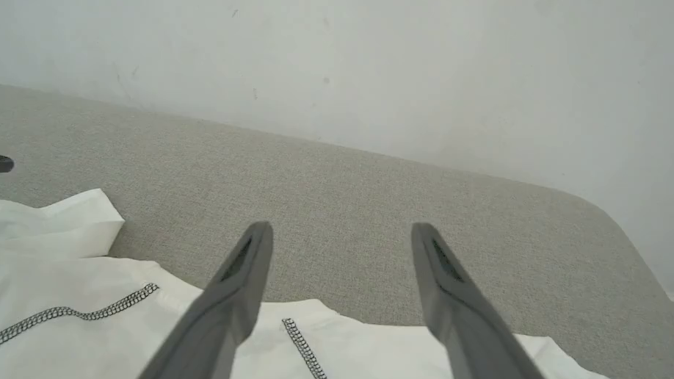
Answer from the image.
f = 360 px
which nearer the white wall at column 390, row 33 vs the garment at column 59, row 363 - the garment
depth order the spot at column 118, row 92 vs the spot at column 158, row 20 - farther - the spot at column 118, row 92
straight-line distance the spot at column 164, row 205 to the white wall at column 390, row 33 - 397 millimeters
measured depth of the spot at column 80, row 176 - 369 millimeters
